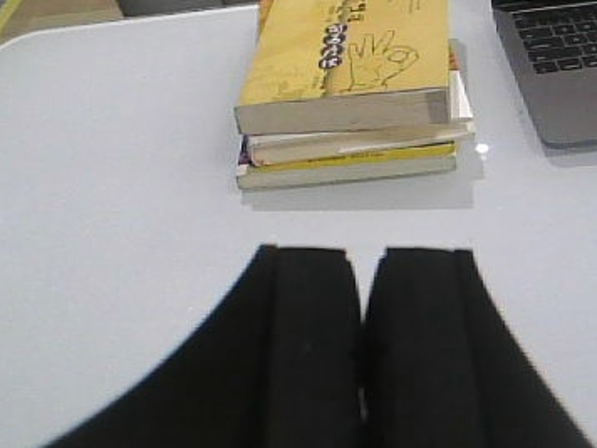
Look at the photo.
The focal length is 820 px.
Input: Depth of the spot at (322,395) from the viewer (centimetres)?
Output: Around 8.6 cm.
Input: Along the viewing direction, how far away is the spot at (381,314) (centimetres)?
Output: Around 10.0 cm.
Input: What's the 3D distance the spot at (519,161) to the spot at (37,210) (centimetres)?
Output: Around 34.1 cm.
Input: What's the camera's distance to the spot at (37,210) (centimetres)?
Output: Around 60.5 cm.
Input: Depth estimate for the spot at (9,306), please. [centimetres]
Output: Around 53.3 cm.
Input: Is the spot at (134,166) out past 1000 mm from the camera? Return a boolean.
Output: False
